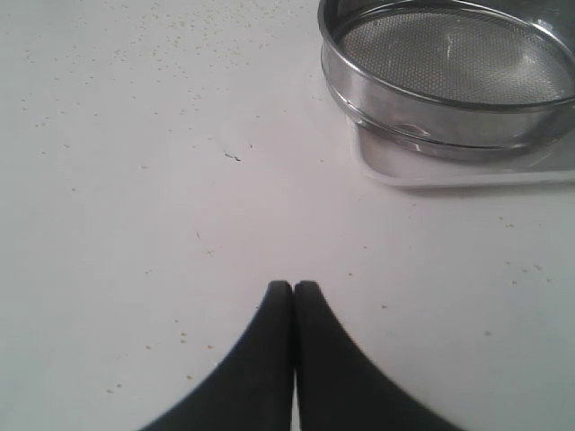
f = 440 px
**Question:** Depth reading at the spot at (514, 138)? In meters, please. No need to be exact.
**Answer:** It's about 0.28m away.

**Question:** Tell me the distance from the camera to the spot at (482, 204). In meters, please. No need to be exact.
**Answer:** About 0.28m.

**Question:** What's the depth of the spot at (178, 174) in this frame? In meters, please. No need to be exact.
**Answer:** I'd estimate 0.31m.

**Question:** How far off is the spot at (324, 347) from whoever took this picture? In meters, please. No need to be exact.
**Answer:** Estimated at 0.08m.

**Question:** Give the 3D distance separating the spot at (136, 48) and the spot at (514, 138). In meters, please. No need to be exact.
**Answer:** 0.33m or so.

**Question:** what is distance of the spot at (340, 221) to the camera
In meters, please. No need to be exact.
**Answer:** 0.28m.

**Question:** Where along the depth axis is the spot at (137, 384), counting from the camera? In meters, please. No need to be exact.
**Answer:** Depth: 0.21m.

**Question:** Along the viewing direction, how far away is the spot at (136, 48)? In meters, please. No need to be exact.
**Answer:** It's 0.42m away.

